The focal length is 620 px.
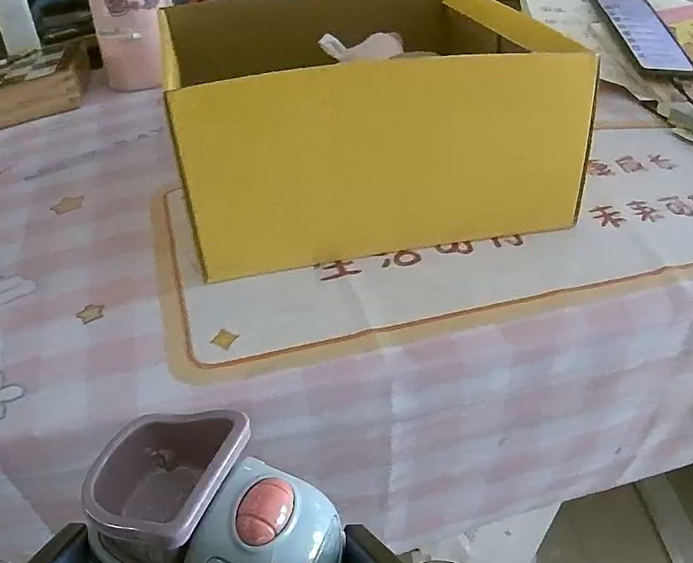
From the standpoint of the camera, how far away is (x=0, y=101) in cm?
57.0

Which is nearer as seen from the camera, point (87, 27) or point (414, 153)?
point (414, 153)

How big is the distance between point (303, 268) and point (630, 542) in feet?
3.123

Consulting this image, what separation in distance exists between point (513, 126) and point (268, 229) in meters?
0.149

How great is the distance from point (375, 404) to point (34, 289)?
221 mm

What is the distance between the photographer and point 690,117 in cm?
52.2

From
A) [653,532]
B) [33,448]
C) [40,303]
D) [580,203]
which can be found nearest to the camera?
[33,448]

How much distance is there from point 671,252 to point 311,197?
0.792 ft

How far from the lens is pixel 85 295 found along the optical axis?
0.347 meters

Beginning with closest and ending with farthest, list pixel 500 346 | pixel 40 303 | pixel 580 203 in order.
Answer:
pixel 500 346 < pixel 40 303 < pixel 580 203

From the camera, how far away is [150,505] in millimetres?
115

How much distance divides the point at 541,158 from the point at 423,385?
0.156m

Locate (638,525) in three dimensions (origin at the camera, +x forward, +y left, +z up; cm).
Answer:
(101.4, -56.5, -41.4)

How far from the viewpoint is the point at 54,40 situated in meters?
0.703

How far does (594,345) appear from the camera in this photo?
322mm

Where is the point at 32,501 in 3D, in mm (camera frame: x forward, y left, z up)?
(287, 165, -115)

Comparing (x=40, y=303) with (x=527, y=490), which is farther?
(x=527, y=490)

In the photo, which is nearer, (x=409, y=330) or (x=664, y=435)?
(x=409, y=330)

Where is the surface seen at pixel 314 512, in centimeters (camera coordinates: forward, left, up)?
(11.2, 0.5, -4.3)

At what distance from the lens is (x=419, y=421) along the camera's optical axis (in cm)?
31.6

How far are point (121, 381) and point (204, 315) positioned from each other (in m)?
0.060

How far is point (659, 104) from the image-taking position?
559 mm

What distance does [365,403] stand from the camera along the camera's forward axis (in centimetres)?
30.0
